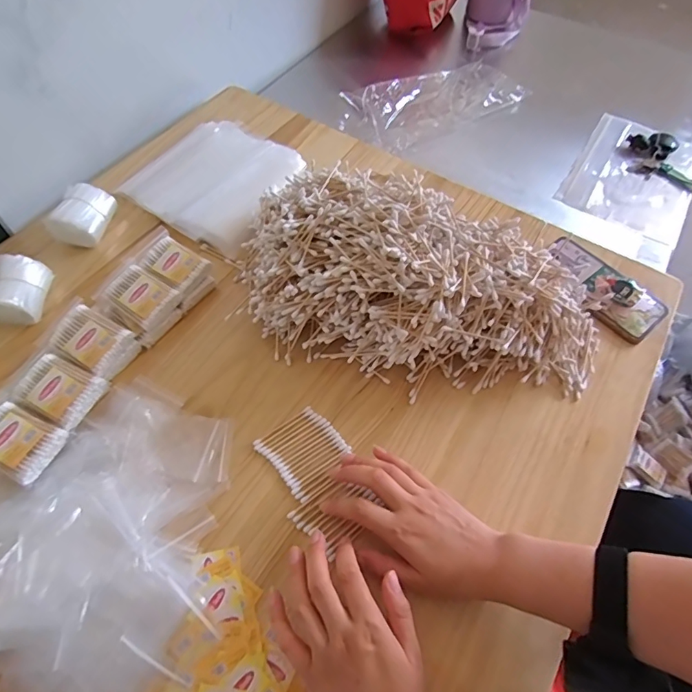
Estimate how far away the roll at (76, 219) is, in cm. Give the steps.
Endpoints: (93, 186), (64, 242)
Physical span: about 8.2 cm
Span in pixels = sqrt((93 - 64)^2 + (242 - 186)^2) = 63 px
Focal length: about 460 px
Distance = focal length * physical span / span in pixels = 460 * 8.2 / 63 = 59.9 cm
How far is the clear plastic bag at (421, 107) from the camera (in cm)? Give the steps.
Endpoints: (339, 129), (524, 87)
Physical span: about 36.3 cm
Span in pixels = sqrt((524 - 339)^2 + (129 - 87)^2) = 190 px
Distance = focal length * physical span / span in pixels = 460 * 36.3 / 190 = 87.9 cm
